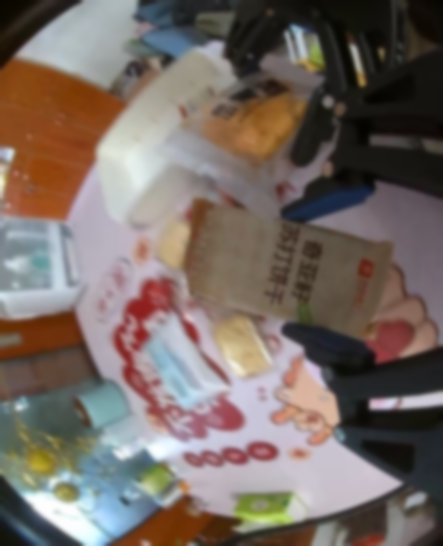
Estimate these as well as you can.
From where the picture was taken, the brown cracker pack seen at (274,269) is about 4 inches away.
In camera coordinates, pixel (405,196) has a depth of 7 inches.
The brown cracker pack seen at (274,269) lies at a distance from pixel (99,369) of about 25 inches.
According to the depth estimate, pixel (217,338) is 11 inches from the camera.
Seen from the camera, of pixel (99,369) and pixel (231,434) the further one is pixel (99,369).
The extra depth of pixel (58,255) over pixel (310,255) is 14 inches.
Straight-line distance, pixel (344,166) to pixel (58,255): 25 inches.
